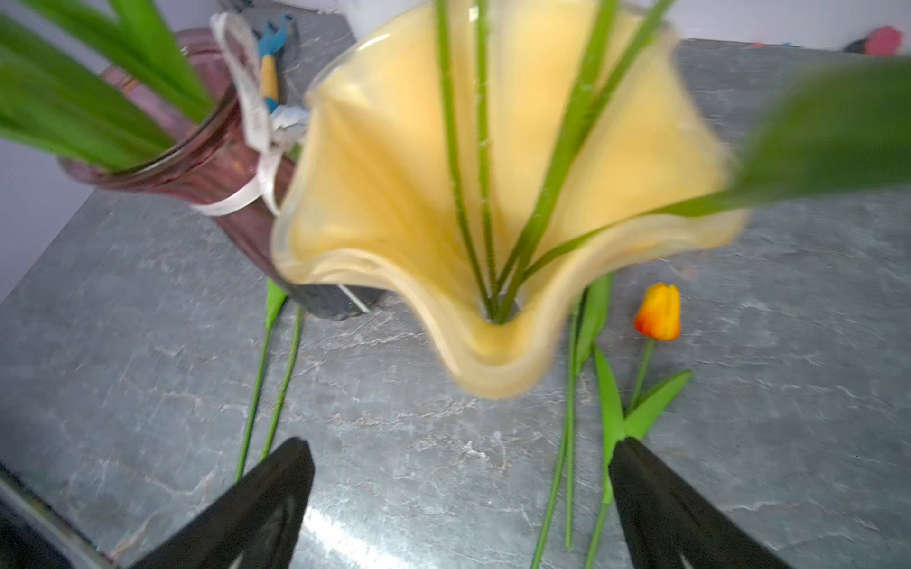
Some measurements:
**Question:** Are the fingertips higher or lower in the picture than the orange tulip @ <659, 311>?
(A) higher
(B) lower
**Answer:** B

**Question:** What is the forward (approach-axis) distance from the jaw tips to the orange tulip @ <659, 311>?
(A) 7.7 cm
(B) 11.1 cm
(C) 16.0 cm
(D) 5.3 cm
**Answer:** C

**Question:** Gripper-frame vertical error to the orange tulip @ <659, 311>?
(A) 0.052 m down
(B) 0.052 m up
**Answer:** A

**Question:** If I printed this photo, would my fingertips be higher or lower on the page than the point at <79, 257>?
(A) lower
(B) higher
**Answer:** A

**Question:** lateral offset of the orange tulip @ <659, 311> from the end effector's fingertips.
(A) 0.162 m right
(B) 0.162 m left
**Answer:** A

